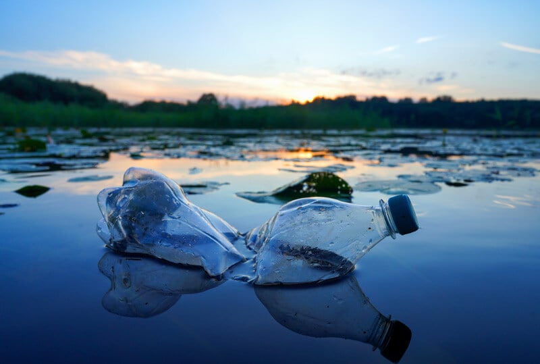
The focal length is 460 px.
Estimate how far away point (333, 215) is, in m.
0.38
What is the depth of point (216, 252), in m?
0.37
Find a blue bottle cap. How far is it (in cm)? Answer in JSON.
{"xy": [403, 214], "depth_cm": 33.6}
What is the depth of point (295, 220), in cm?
37.9
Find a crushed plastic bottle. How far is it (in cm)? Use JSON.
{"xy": [259, 248], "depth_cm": 39.8}
